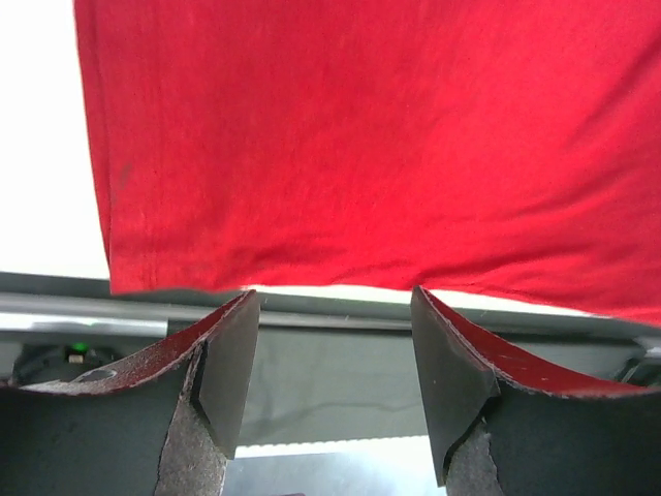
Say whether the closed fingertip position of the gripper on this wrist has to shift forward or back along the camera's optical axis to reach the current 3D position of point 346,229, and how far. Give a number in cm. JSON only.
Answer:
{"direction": "forward", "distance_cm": 11.0}

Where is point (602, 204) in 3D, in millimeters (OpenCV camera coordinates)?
(204, -35, 307)

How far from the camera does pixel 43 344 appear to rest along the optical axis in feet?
0.765

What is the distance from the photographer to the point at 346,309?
0.296 m

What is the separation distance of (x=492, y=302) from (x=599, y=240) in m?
0.100

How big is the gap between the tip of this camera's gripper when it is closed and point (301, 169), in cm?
10.8

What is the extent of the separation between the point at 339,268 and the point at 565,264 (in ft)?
0.646

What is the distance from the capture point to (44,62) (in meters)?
0.179

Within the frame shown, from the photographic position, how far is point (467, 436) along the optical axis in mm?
87

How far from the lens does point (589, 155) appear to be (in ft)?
0.932

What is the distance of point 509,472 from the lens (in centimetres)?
6.8

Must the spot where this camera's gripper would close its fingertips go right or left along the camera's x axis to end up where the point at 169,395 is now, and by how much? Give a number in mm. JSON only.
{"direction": "left", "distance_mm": 28}

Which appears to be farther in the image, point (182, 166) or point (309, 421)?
point (309, 421)

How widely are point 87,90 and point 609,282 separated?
412 millimetres

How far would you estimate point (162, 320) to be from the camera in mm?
256

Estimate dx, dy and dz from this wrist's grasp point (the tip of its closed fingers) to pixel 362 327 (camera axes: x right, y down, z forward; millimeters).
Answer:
(21, 40, 159)

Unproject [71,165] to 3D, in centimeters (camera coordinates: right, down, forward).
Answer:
(-13.3, -4.2, 20.2)

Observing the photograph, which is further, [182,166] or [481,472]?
[182,166]

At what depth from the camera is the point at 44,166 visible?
199 mm

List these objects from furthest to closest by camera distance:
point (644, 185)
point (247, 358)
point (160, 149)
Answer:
1. point (644, 185)
2. point (160, 149)
3. point (247, 358)

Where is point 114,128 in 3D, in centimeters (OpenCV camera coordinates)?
(-10.9, -6.0, 19.7)

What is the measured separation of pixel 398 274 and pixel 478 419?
0.692 ft

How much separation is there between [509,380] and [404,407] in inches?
12.50

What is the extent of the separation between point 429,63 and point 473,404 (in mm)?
199

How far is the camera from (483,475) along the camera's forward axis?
0.255ft

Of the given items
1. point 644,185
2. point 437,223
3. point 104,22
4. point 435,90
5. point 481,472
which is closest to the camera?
point 481,472

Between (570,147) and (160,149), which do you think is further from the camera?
(570,147)
